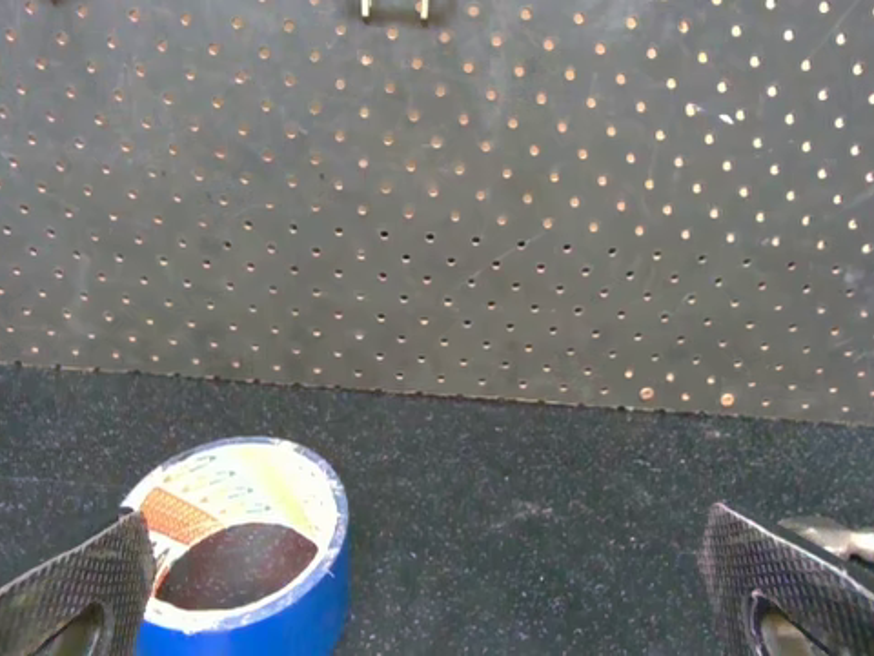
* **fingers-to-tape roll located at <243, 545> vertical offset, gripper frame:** 142 millimeters down.
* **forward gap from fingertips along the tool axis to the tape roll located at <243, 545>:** 120 millimeters.
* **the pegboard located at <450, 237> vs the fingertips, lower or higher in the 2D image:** Higher.
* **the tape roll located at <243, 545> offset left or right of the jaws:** 88 millimeters to the left.
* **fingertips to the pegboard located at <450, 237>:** 251 millimeters.
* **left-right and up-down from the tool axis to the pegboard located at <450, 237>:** 8 millimeters to the right, 38 millimeters down.
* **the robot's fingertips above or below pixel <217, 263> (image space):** Below.
